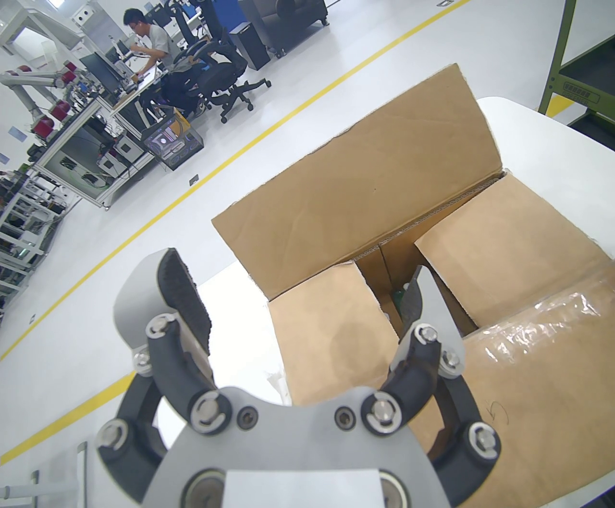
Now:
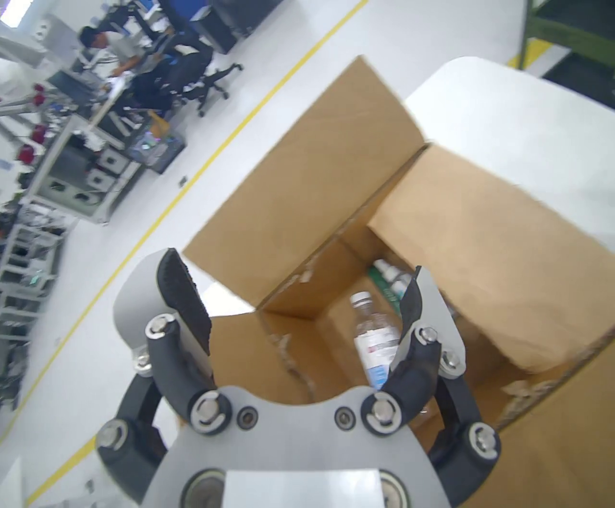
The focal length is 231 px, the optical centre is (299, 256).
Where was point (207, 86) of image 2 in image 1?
[234, 95]
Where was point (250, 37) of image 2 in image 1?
[283, 59]
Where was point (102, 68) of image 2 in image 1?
[135, 61]
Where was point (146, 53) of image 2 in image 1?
[181, 54]
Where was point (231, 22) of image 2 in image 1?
[267, 41]
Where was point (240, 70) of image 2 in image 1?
[268, 86]
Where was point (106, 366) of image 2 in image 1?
[78, 353]
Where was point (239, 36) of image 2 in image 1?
[273, 56]
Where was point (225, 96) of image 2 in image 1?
[249, 107]
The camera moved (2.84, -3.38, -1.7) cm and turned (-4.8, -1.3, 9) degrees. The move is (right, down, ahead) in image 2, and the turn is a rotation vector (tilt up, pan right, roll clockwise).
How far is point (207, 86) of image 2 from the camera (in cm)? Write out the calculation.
Same point in image 1: (234, 95)
Lens distortion: too large to triangulate
Depth ≈ 228.9 cm
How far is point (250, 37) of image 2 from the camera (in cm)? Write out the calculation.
Same point in image 1: (283, 59)
Lens distortion: too large to triangulate
Depth ≈ 250.5 cm
